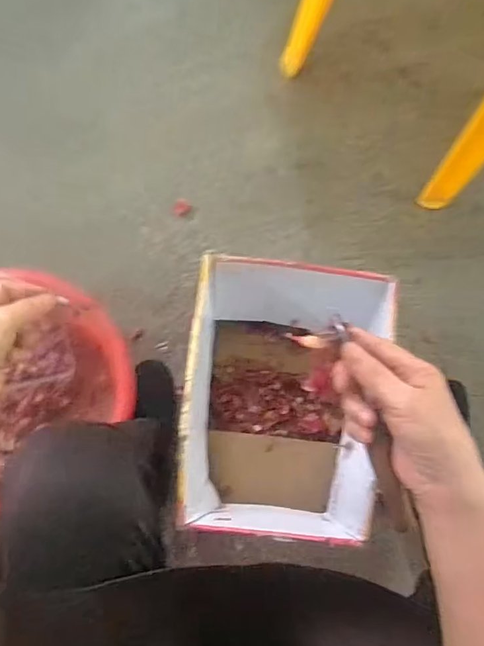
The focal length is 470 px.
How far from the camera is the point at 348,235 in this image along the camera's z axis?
2.859 ft

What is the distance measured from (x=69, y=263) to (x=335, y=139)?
0.523m

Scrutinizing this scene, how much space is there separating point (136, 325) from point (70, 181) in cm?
27.1

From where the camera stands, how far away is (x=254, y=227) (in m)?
0.862

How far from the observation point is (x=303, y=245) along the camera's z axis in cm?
86.2

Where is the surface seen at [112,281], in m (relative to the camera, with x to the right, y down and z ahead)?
(-0.222, -0.061, 0.839)

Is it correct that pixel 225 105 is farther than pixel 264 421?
Yes

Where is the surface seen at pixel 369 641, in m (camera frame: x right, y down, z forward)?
(0.114, 0.284, 0.371)

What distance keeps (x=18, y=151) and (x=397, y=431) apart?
79.9cm

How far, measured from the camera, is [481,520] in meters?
0.287

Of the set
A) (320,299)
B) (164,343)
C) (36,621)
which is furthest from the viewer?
(164,343)

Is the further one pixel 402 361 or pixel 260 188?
pixel 260 188

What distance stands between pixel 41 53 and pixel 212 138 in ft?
1.047

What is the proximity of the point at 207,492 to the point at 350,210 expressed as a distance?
556 millimetres

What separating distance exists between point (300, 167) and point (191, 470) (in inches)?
22.18

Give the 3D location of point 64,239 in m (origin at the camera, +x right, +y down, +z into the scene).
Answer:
(-0.303, -0.131, 0.845)

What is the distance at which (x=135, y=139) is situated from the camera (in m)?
0.878

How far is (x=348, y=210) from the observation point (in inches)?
34.67

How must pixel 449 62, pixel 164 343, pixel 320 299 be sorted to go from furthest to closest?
pixel 449 62 > pixel 164 343 > pixel 320 299

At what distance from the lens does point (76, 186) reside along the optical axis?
33.93 inches

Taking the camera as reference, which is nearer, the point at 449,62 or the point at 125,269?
the point at 125,269

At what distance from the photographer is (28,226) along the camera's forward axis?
83.6 centimetres

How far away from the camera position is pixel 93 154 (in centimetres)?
86.9
